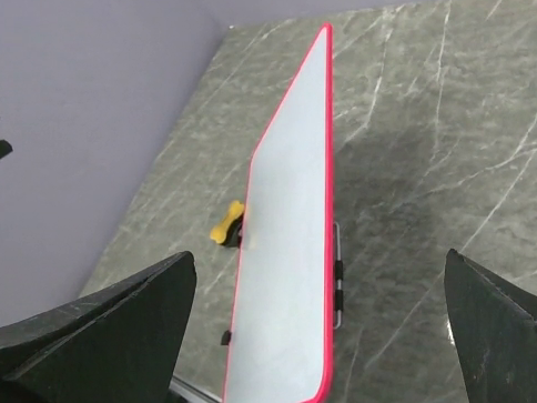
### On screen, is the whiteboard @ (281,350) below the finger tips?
Yes.

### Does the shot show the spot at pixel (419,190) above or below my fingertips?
In the shot, the spot at pixel (419,190) is above the fingertips.

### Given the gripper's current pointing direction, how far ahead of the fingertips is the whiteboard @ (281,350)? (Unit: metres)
0.07 m forward.

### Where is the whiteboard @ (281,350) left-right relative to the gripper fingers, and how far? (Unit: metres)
Roughly 0.04 m to the left.

